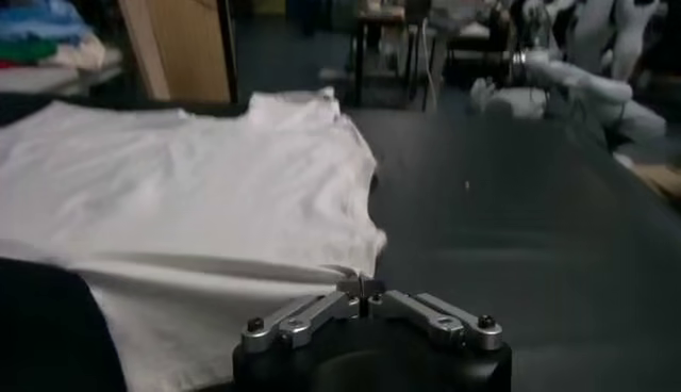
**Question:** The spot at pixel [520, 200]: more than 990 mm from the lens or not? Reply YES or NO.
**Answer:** NO

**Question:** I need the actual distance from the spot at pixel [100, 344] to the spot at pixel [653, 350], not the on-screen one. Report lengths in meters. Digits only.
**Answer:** 0.450

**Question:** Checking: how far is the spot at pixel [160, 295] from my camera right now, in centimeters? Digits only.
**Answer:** 30.4

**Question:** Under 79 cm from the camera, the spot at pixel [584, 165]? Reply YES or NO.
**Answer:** YES

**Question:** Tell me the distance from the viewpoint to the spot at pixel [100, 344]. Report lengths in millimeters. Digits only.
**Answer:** 279

